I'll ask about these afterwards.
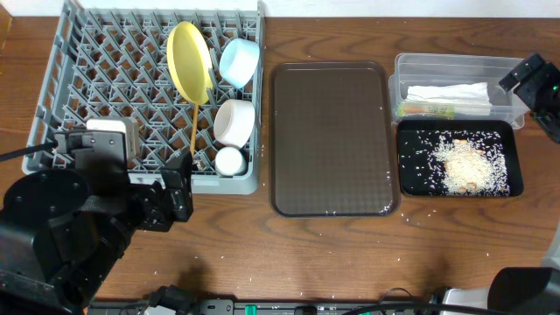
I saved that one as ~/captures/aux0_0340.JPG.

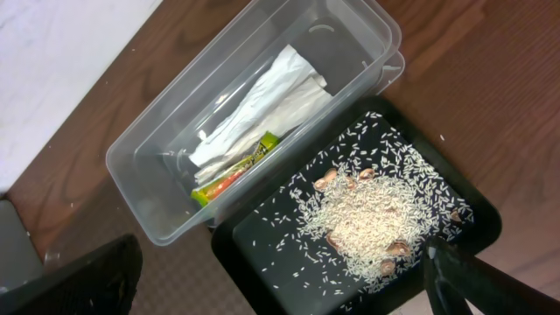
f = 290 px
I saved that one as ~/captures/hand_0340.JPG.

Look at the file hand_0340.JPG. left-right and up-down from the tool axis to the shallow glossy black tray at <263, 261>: 0.019 m to the left and 0.206 m down
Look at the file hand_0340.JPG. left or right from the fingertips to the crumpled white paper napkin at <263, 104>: left
